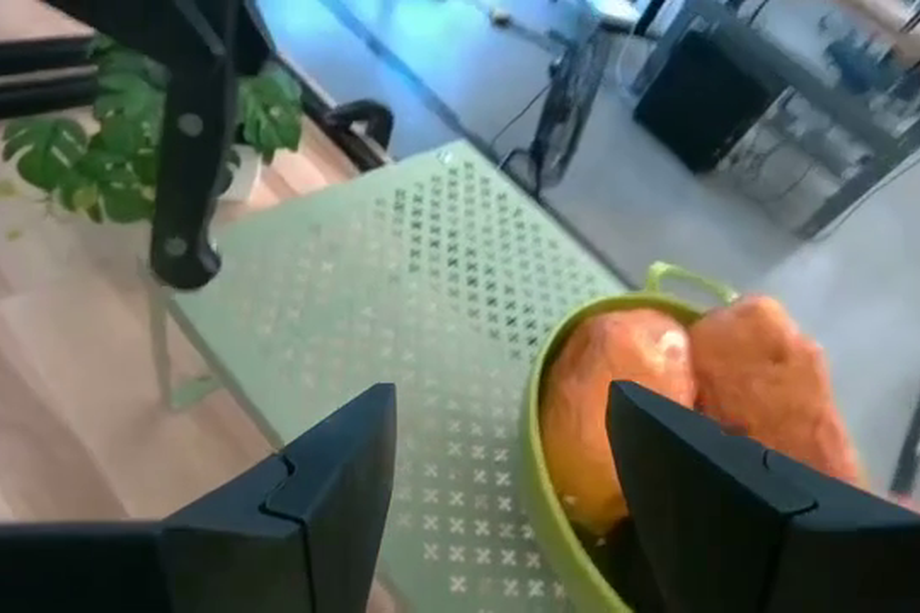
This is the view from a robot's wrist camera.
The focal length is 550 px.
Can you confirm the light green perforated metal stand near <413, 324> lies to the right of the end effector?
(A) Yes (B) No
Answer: (B)
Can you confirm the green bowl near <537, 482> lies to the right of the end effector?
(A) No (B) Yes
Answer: (B)
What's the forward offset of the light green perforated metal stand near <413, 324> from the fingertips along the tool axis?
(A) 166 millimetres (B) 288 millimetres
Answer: (A)
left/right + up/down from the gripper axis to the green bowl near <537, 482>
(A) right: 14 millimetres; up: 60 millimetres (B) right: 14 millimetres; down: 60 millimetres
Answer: (B)
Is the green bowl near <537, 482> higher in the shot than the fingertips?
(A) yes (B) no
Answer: (B)
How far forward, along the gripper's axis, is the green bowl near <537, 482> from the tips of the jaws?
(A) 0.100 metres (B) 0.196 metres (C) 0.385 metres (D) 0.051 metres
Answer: (D)
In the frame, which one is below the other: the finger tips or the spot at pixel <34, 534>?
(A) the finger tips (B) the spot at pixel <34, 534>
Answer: (B)
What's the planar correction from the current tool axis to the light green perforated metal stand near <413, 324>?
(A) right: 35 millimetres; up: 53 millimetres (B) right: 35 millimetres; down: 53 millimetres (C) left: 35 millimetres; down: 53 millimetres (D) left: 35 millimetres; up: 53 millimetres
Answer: (C)
